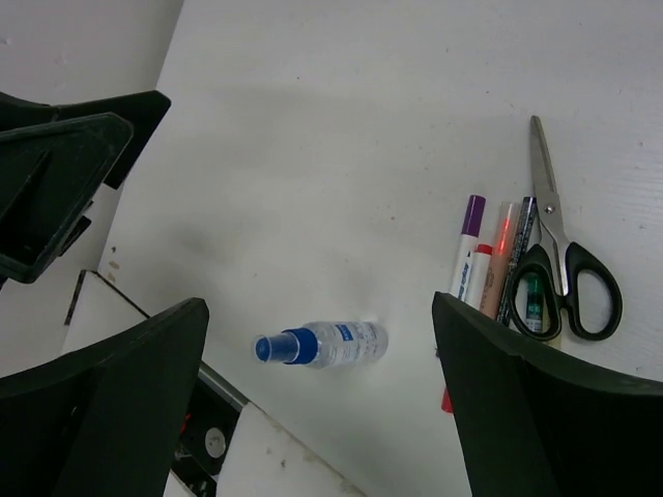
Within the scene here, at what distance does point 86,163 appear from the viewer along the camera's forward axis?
0.185 m

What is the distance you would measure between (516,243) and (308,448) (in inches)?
9.72

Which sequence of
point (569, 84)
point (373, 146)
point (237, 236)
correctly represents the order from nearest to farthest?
point (569, 84)
point (373, 146)
point (237, 236)

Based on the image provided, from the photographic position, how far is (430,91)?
0.344 meters

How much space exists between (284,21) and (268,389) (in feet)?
1.325

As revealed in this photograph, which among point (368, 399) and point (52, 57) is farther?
point (52, 57)

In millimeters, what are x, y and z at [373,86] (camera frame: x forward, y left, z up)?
(378, -37, 153)

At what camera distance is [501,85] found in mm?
309

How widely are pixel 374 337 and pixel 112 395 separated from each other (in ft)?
0.808

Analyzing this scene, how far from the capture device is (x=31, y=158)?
0.589 ft

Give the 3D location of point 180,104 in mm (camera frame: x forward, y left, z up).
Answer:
(564, 212, 204)

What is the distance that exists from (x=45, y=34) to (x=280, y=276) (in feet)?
1.523

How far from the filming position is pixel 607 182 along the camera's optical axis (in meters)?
0.260

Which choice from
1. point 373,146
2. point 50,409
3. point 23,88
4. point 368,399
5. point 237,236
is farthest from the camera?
point 23,88

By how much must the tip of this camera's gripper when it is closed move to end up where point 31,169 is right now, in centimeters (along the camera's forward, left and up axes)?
(3.1, 12.9, 5.6)

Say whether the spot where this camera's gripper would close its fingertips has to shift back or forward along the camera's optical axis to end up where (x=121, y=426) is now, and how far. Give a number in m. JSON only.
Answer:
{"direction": "back", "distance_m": 0.059}

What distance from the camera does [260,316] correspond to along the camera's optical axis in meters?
0.417

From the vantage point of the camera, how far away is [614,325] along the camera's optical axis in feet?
0.786

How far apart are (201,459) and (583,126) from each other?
459mm

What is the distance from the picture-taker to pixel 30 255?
0.188 m

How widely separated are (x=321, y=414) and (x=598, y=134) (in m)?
0.302

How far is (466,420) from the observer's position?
0.113 m

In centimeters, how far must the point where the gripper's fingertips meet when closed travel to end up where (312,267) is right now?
23.9

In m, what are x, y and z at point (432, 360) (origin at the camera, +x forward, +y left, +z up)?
(0.309, -0.075, -0.083)

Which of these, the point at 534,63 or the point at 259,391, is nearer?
the point at 534,63

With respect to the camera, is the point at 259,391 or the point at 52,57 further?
the point at 52,57

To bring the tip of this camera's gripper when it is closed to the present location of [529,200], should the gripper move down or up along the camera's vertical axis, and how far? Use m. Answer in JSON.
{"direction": "up", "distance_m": 0.054}
